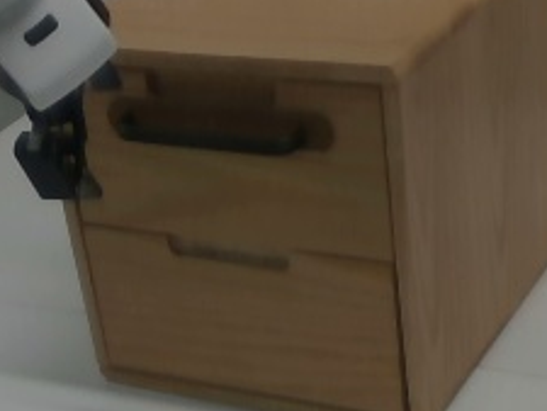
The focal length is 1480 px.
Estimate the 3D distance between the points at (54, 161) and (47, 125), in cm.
2.6
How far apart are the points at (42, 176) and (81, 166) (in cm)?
3.6
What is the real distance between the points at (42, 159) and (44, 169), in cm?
1.3
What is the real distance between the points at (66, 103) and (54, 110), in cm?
1.8
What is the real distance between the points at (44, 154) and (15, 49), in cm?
10.6
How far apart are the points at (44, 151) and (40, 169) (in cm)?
2.3
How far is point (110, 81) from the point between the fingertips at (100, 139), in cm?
4.5
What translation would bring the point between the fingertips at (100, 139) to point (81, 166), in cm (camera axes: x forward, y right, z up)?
-6.3, -0.7, -3.1
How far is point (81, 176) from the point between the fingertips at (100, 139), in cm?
7.3
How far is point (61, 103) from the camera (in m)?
0.999
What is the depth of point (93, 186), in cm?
106.1
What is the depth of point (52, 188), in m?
1.026
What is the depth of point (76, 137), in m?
1.019
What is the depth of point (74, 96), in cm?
100.4
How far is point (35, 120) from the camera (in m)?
0.994
